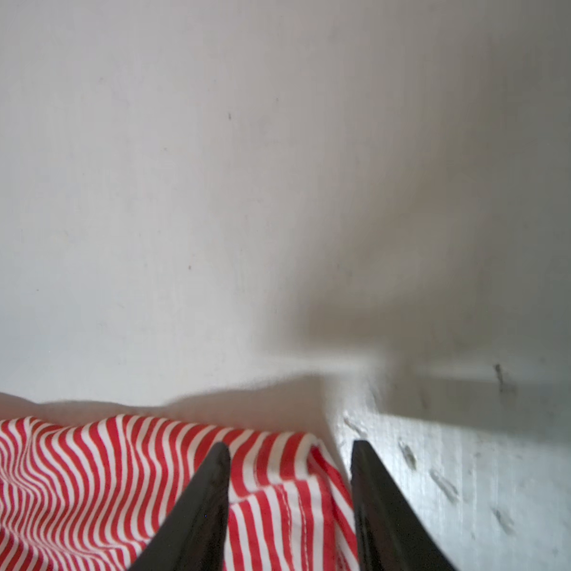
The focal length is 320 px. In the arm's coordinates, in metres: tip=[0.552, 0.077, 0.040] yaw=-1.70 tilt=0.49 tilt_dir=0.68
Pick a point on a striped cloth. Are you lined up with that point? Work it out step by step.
Striped cloth: at (26, 494)
Spot straight below the gripper: (308, 416)
Error right in the picture ≈ -0.187 m
Error up in the picture ≈ -0.092 m
Picture right, in the arm's axes = (cos(yaw), sin(yaw)) = (cos(-1.70), sin(-1.70)) = (-0.129, -0.992)
Picture up, in the arm's axes = (-sin(yaw), cos(yaw)) = (0.992, -0.129)
Move = error right × picture right + error up × picture up = -0.187 × (-0.129, -0.992) + (-0.092) × (0.992, -0.129) = (-0.067, 0.197) m
Target = tip + move = (0.552, 0.077) + (-0.067, 0.197) = (0.485, 0.274) m
Length of the move = √((-0.067)² + 0.197²) = 0.208 m
Lined up (within 0.02 m)? 0.208 ≥ 0.02, so no
